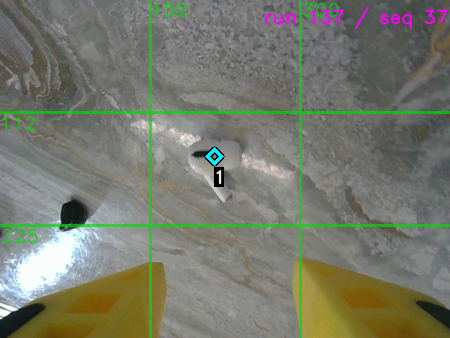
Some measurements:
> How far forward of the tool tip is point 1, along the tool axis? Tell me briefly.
Along the gripper's pointing direction, point 1 lies ahead of the fingertips by 0.034 m.
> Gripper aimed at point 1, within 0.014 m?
no
